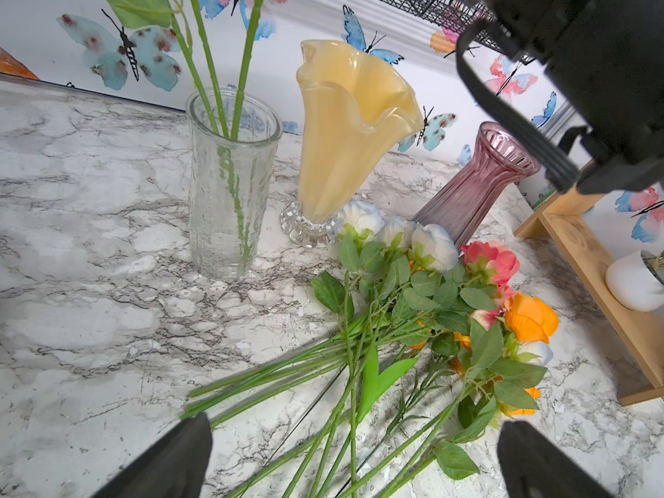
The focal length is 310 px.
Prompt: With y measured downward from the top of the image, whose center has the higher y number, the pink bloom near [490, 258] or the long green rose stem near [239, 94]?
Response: The pink bloom

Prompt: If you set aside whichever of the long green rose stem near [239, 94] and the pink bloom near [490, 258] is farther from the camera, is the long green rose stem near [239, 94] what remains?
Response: Yes

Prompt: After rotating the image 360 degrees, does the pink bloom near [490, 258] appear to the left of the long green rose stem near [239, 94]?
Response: No

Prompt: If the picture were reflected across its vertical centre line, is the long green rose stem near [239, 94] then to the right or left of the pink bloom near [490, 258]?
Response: Right

